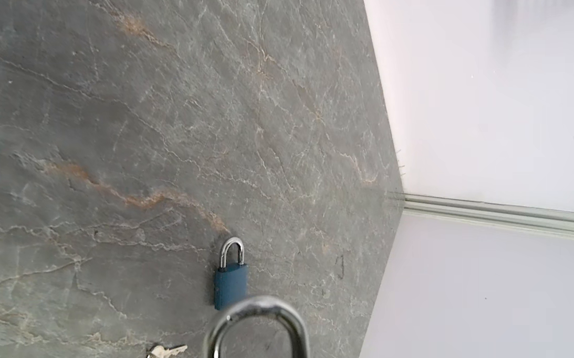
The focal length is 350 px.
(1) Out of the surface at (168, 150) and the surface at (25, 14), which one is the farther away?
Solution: the surface at (168, 150)
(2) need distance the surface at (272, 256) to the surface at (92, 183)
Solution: 0.234 meters
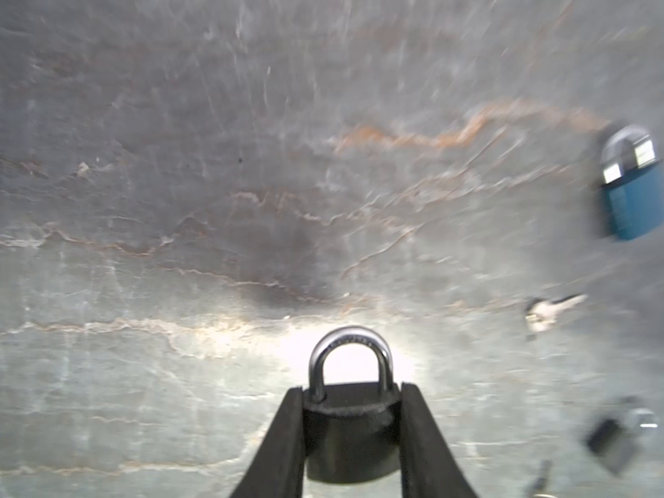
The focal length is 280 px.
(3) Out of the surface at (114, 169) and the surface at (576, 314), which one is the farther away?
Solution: the surface at (576, 314)
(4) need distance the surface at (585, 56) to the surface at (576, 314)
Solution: 0.152 meters
